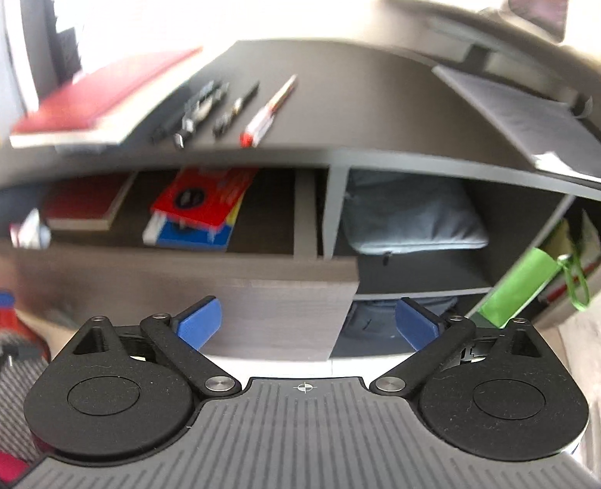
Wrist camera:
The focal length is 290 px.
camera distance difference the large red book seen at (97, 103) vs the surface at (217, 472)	15.1 cm.
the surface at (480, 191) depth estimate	49.4 cm.
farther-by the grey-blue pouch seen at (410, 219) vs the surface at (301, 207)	22.1 cm.
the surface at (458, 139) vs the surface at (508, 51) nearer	The surface at (458, 139).
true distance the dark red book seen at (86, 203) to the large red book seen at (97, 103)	24.4 cm.
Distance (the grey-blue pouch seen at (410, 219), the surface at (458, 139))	24.3 cm.
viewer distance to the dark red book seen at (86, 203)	36.0 cm.
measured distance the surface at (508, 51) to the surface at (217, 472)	64.3 cm.
